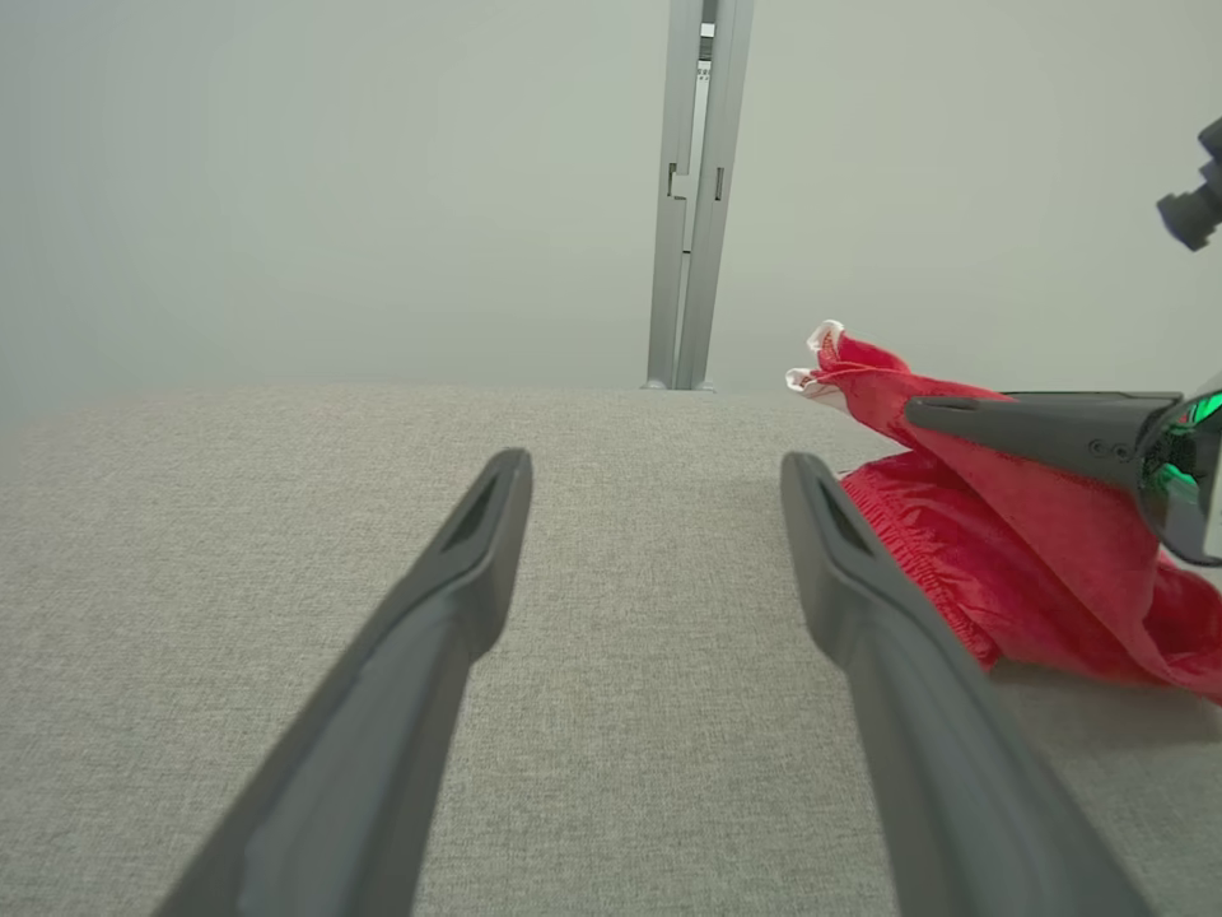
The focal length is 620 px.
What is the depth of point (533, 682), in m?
0.24
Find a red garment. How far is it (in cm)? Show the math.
Location: (1018, 539)
Edge pixels: (824, 332), (1150, 682)
Span in the image = √((1150 − 824)² + (682 − 332)²) = 478 px
Actual span ≈ 18.3 cm
Distance = focal length × actual span / span in the image = 620 × 18.3 / 478 = 23.7 cm
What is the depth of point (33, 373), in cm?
74.8
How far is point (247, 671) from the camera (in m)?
0.24
